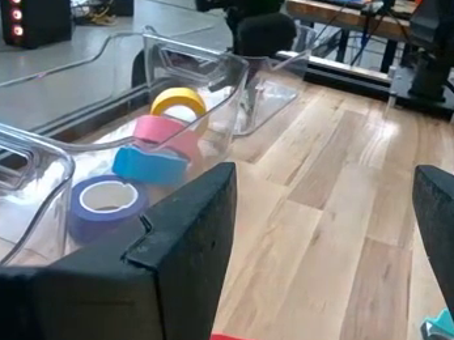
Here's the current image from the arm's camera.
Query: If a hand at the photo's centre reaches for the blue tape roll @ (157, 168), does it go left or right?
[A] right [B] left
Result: [B] left
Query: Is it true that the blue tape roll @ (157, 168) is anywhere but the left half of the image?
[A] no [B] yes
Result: [A] no
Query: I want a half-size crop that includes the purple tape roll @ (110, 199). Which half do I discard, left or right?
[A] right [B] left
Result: [A] right
